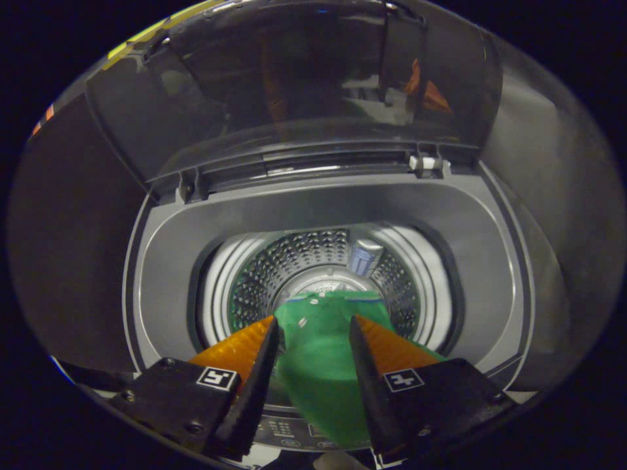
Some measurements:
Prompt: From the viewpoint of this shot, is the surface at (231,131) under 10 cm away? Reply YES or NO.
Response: NO.

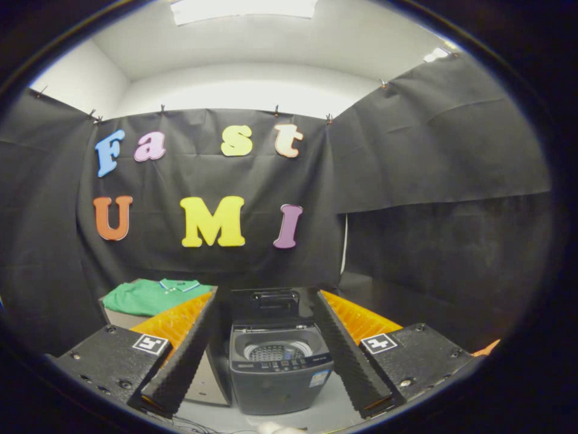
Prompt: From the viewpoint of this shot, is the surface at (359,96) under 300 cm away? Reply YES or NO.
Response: YES.

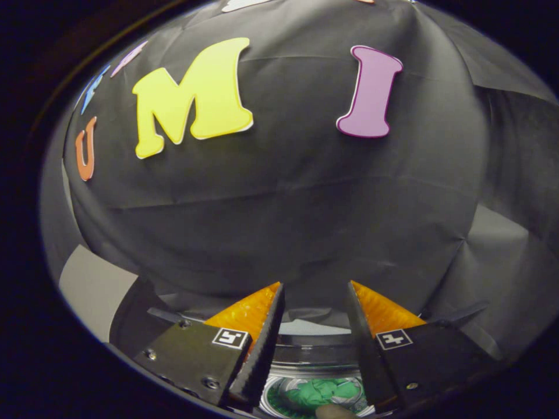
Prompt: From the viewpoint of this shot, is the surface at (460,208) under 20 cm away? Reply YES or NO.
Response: NO.

